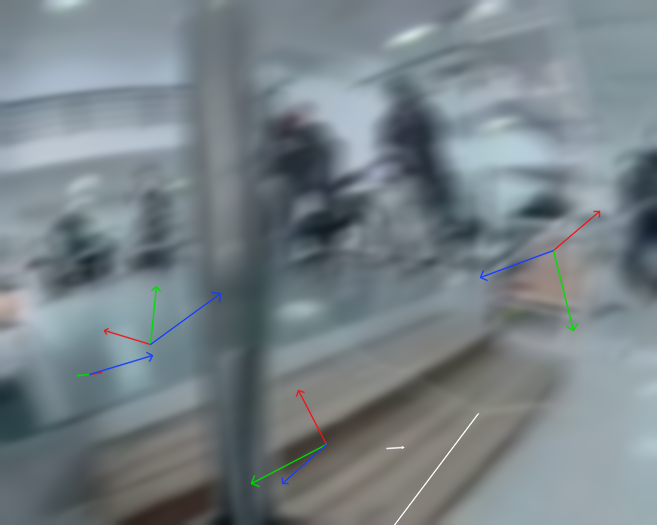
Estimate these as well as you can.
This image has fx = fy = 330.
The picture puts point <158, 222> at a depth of 4.68 m.
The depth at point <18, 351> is 1.32 m.
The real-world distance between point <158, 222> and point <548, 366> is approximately 4.92 m.
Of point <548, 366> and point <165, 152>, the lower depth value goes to point <548, 366>.
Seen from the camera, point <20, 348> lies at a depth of 1.34 m.
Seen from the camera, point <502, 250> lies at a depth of 2.46 m.
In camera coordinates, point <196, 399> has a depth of 0.90 m.
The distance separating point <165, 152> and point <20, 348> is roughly 5.18 m.
